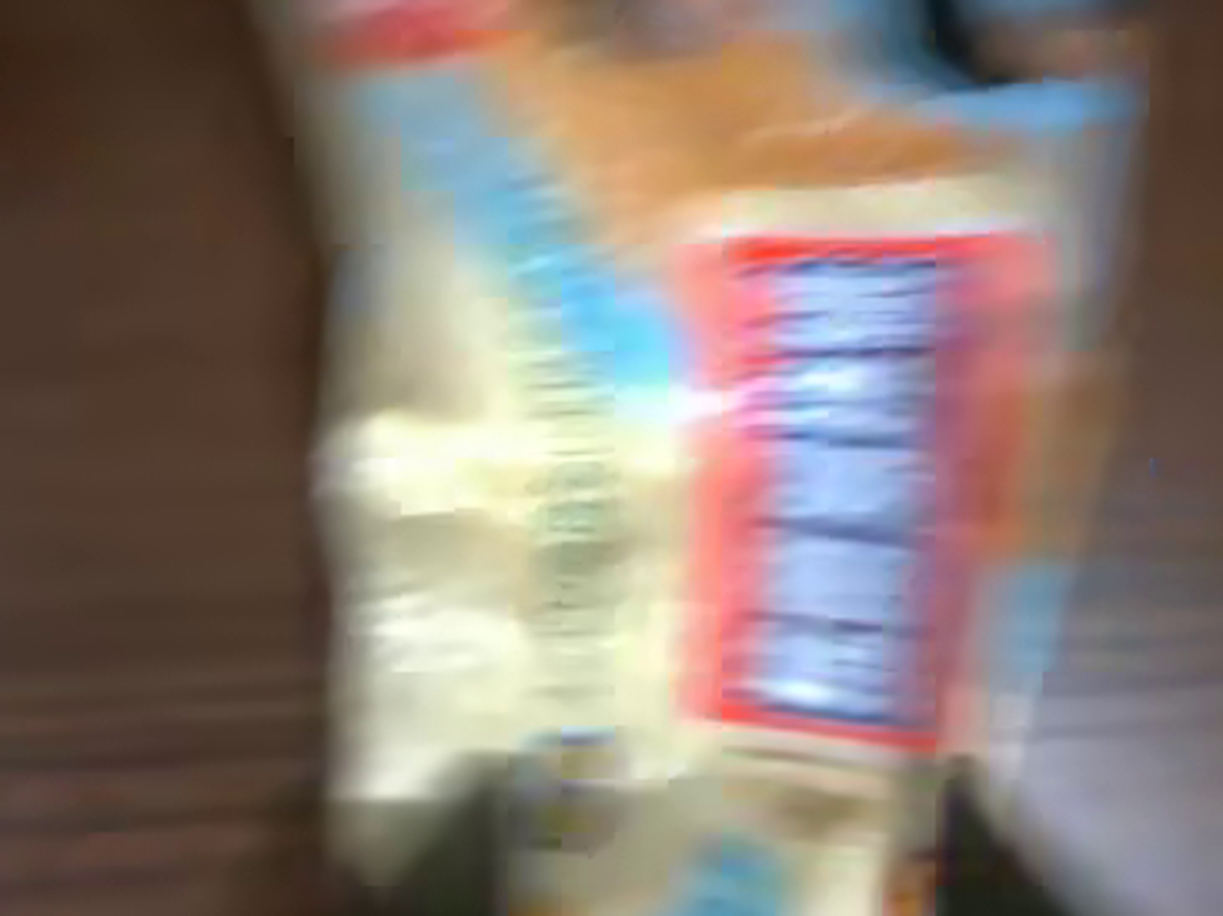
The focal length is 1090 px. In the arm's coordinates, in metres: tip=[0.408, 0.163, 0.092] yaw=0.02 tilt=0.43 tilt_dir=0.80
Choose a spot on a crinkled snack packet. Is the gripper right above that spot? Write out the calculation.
Crinkled snack packet: pixel (710, 212)
Going straight down, the gripper lands at: (535, 539)
Gap right in the image ≈ 0.021 m
Gap up in the image ≈ 0.056 m
Image right, in the arm's axes = (cos(yaw), sin(yaw)) = (cos(0.02), sin(0.02)) = (1.000, 0.020)
Image up, in the arm's axes = (-sin(yaw), cos(yaw)) = (-0.020, 1.000)
Move = gap right × image right + gap up × image up = 0.021 × (1.000, 0.020) + 0.056 × (-0.020, 1.000) = (0.020, 0.056) m
New position = tip + move = (0.408, 0.163) + (0.020, 0.056) = (0.428, 0.219) m
Length of the move = √(0.020² + 0.056²) = 0.059 m
Lined up (within 0.02 m)? 0.059 ≥ 0.02, so no
